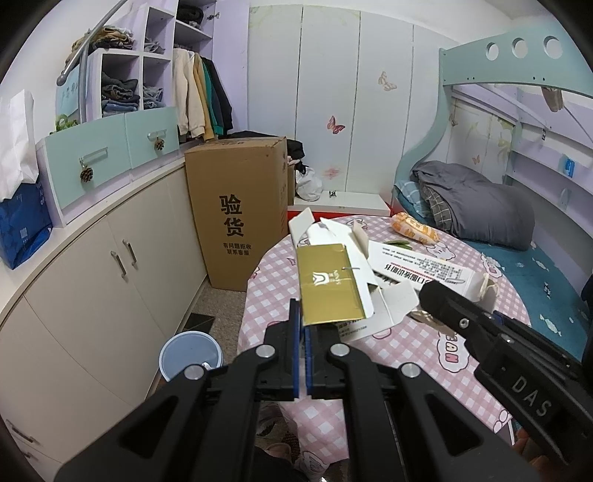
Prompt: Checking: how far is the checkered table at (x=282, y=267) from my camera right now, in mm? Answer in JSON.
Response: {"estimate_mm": 406}

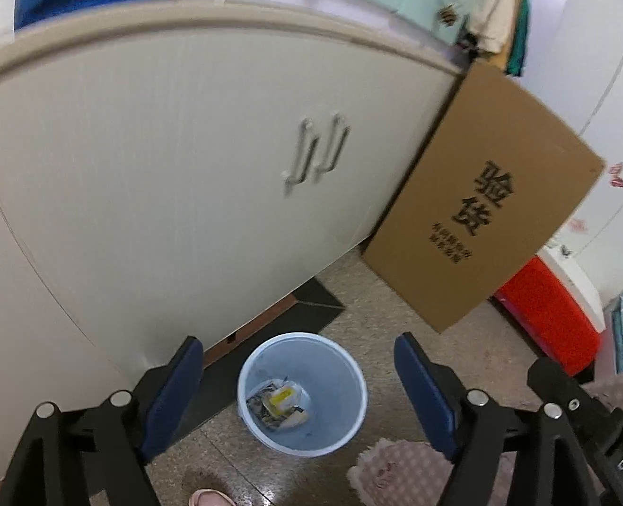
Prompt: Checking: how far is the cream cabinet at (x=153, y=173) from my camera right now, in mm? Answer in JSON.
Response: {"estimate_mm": 230}

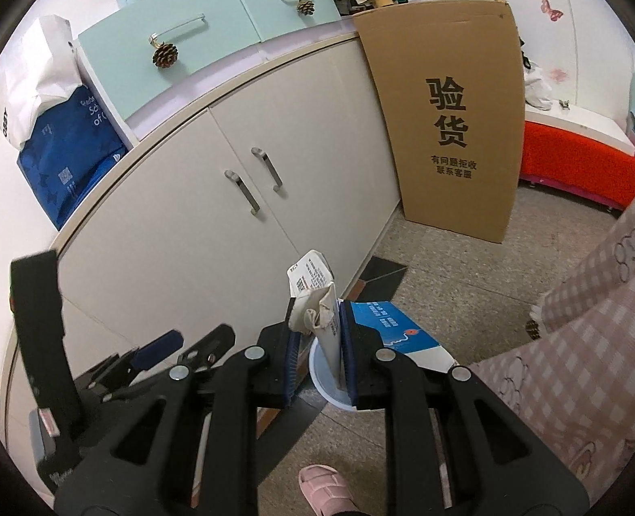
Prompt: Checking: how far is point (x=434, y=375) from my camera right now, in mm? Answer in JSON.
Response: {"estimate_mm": 72}

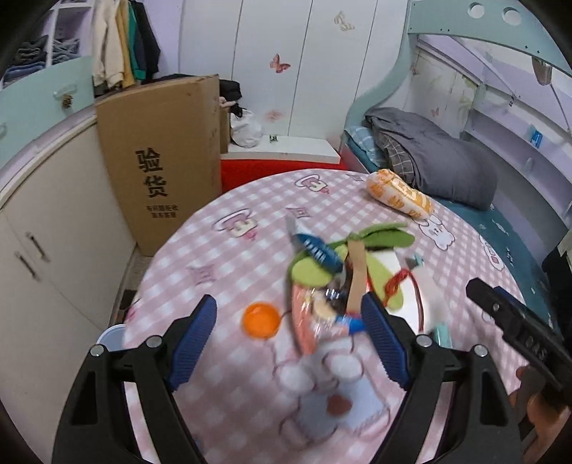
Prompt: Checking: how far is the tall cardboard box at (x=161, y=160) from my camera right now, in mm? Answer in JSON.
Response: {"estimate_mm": 675}

